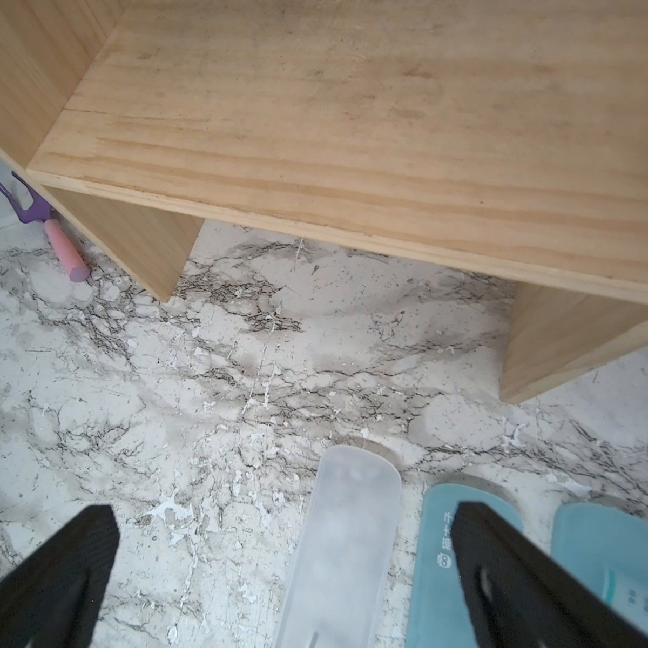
Input: How far should you strafe to line up with the teal case seen at <614, 552>?
Output: Right: 0.258 m.
Input: Advance the TCP 0.2 m along its approach direction: would it remain short of the teal case seen at <614, 552>?
Output: No.
